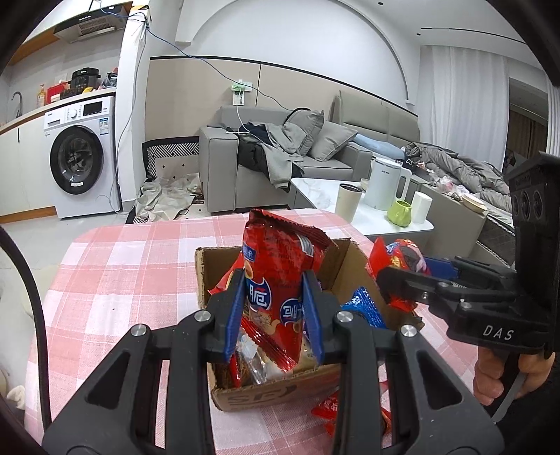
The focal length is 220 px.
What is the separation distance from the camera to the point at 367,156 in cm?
210.3

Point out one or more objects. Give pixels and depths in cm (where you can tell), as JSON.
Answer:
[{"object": "red snack bag", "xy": [280, 265], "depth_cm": 11.0}, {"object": "cardboard box", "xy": [280, 392]}]

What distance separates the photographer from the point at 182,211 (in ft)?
5.70

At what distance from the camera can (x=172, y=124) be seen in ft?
6.79

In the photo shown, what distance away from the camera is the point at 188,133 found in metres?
2.19

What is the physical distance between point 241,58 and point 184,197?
1713 mm

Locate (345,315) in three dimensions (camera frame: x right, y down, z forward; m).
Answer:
(0.028, 0.039, 0.075)

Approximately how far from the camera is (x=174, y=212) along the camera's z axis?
66.75 inches

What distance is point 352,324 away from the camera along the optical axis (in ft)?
0.23

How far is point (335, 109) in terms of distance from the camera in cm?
259.1

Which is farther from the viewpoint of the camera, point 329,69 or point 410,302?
point 329,69

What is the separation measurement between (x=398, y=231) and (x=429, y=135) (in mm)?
3507

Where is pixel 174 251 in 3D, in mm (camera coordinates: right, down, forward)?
(-250, 84, 491)

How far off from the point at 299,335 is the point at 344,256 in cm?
26.8

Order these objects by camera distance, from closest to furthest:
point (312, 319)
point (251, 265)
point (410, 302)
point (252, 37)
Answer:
1. point (312, 319)
2. point (251, 265)
3. point (410, 302)
4. point (252, 37)

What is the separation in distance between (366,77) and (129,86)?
3.13 m

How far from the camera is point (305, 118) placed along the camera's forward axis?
6.919 feet

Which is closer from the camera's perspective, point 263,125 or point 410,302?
point 410,302
